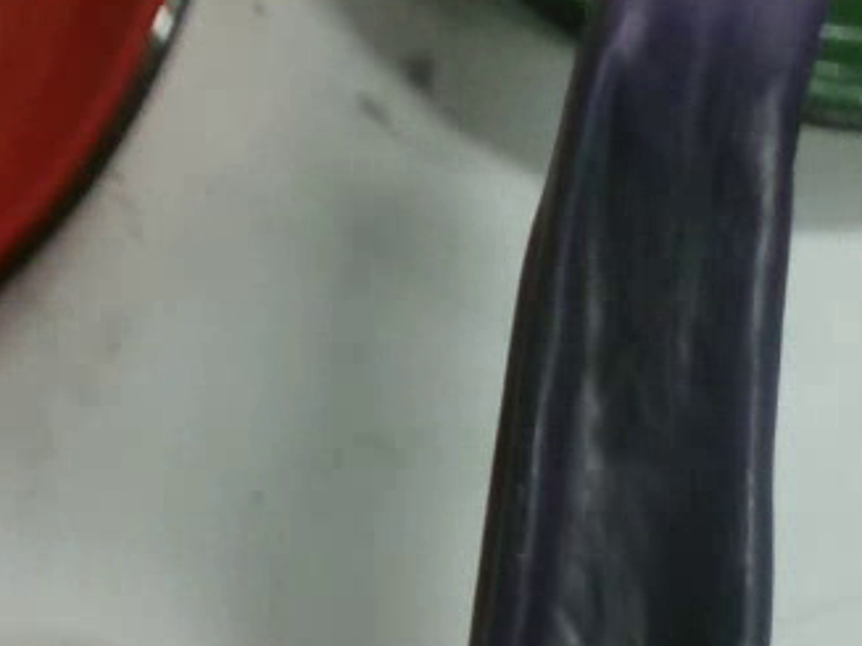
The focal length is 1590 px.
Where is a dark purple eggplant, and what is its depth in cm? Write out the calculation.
Location: (623, 623)
Edges: (500, 439), (771, 460)
Apparent size = √((771 - 500)² + (460 - 439)²) = 272 px
Physical size ≈ 3.0 cm
Depth = focal length × physical size / apparent size = 1590 × 3.0 / 272 = 17.5 cm
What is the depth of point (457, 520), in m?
0.30
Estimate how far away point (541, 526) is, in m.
0.17
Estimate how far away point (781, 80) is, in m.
0.18
